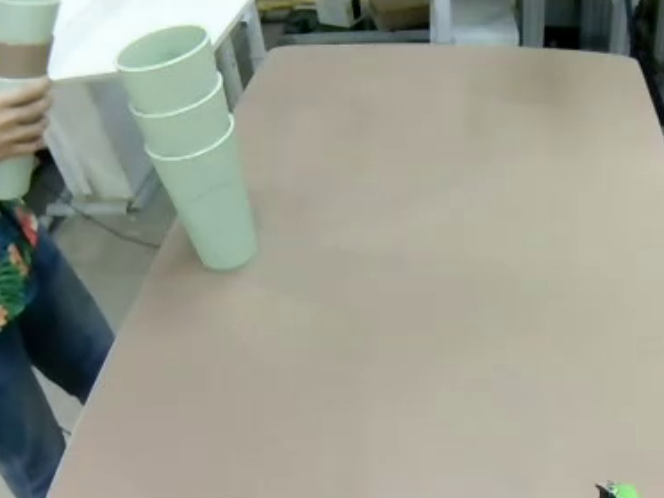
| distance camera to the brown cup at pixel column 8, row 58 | 56.9 cm |
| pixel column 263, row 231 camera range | 74.3 cm |
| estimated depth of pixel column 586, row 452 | 49.1 cm |
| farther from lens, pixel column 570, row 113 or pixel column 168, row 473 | Pixel column 570, row 113 |
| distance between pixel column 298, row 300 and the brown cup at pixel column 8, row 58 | 38.7 cm |
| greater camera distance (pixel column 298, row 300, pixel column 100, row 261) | Pixel column 100, row 261 |
